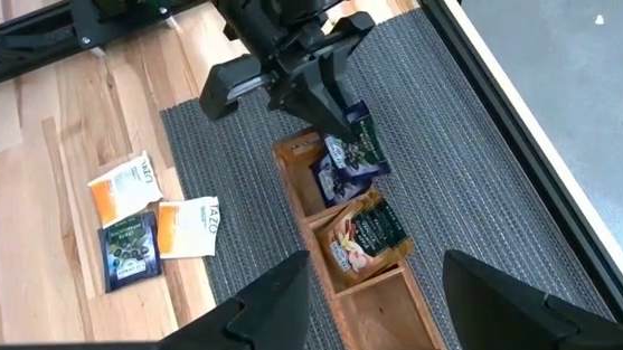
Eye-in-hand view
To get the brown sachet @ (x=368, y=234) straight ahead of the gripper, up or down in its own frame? down
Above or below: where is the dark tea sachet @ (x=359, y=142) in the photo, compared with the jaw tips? above
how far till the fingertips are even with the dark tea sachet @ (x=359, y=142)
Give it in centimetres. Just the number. 24.0
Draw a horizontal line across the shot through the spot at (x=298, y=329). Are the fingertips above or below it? above
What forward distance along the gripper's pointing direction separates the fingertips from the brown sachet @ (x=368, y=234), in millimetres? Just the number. 206
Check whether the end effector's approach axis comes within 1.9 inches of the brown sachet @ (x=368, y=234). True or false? false
